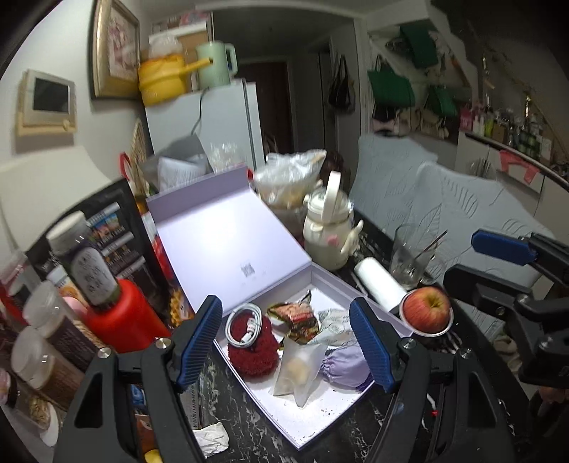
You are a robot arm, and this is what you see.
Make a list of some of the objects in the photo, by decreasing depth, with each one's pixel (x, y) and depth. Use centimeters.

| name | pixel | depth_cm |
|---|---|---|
| yellow pot | [161, 79] | 59.8 |
| white kettle | [330, 238] | 38.6 |
| clear drinking glass | [408, 269] | 34.4 |
| coiled white cable | [254, 324] | 29.7 |
| dark red fuzzy cloth | [260, 359] | 25.8 |
| red apple | [427, 309] | 25.0 |
| purple fabric pouch | [347, 367] | 23.7 |
| translucent plastic pouch | [300, 365] | 23.6 |
| red plastic bottle | [131, 324] | 21.3 |

